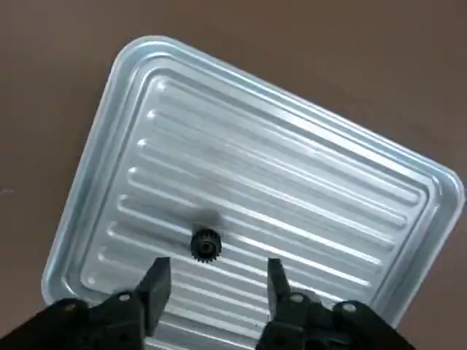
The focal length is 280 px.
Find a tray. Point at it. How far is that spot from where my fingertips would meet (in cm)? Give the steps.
Where the fingertips would meet: pixel (219, 270), depth ≈ 15.6 cm
Tray: pixel (145, 65), depth ≈ 17.1 cm
Ahead = object depth - fingertip depth = 17.1 - 15.6 = 1.5 cm
Right of the fingertips ≈ -4.6 cm
Down from the fingertips ≈ -11.9 cm
Distance = √(ahead² + right² + down²) = √(1.5² + (-4.6)² + (-11.9)²) = 12.8 cm
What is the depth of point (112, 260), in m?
0.20
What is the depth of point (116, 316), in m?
0.09
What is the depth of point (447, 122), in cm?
20.5
